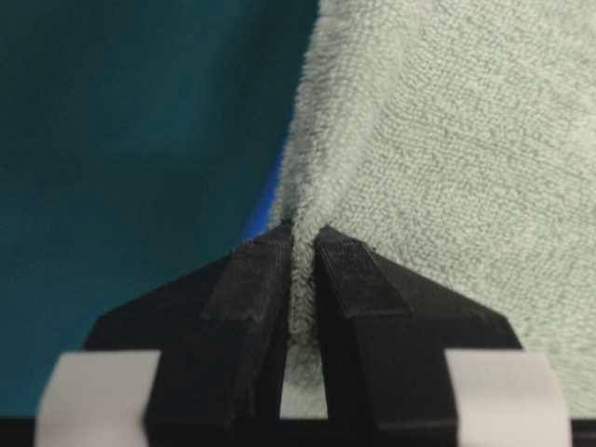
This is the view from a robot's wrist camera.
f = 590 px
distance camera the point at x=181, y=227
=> approximately 21.7 centimeters
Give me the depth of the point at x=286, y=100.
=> approximately 20.9 centimeters
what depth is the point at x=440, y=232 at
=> approximately 16.7 centimeters
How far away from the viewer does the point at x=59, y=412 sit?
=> approximately 7.8 centimeters
